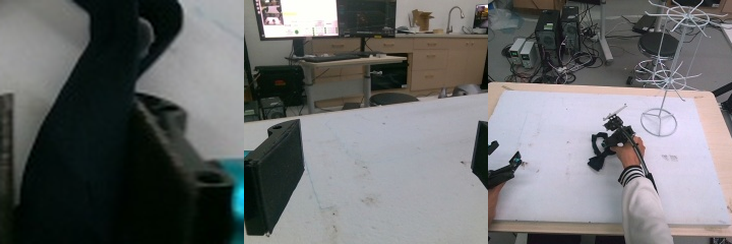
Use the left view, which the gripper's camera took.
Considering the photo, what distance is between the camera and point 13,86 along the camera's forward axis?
119 millimetres

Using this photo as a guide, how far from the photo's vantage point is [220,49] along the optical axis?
125 millimetres

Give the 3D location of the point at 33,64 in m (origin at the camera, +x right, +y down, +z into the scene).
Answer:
(-0.020, -0.013, 0.121)

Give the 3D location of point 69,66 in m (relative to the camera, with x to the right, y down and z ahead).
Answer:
(-0.012, -0.012, 0.117)

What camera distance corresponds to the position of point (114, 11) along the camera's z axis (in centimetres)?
10.1

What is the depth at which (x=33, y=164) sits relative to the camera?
91mm

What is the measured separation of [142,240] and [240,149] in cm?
4.3

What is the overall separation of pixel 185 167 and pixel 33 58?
5.6 centimetres

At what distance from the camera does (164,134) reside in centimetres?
8.5

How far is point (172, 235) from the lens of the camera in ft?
0.26

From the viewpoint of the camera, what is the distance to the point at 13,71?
0.12m

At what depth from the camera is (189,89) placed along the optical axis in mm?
123

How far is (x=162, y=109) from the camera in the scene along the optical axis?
9.5 cm

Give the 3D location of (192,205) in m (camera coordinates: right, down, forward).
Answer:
(0.009, 0.011, 0.073)

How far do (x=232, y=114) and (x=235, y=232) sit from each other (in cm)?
4.7

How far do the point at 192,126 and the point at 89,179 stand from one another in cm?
3.8
